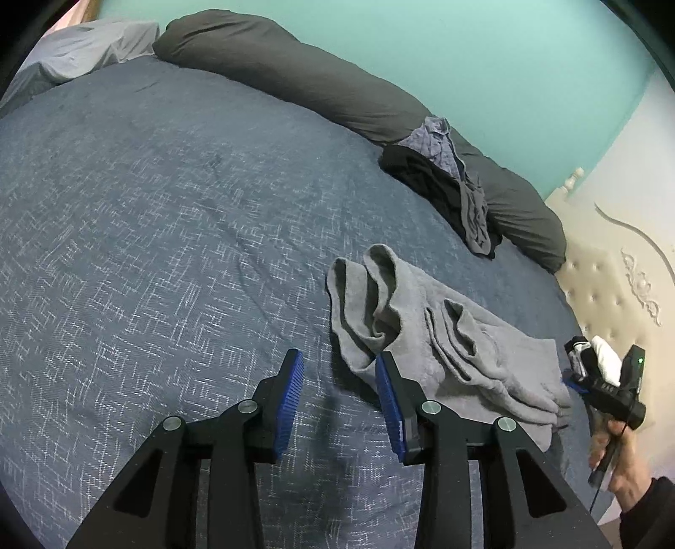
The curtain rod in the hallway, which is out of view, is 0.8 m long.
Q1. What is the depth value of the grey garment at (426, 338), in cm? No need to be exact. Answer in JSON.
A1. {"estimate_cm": 19}

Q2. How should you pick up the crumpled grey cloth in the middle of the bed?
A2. Pinch a raised fold and lift gently.

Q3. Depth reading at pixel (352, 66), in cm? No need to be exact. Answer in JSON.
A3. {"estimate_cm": 56}

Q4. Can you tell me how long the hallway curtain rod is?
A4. 0.8 m

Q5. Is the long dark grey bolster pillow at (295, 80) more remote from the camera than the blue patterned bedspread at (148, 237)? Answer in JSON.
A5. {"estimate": true}

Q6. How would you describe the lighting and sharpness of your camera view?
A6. The scene is evenly and fairly brightly lit, and the image is mostly clear.

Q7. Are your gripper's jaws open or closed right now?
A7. They are open.

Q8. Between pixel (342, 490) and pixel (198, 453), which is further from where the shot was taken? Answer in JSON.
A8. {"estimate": "pixel (342, 490)"}

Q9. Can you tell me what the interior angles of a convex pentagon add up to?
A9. The interior angles of a convex pentagon add up to 540 degrees.

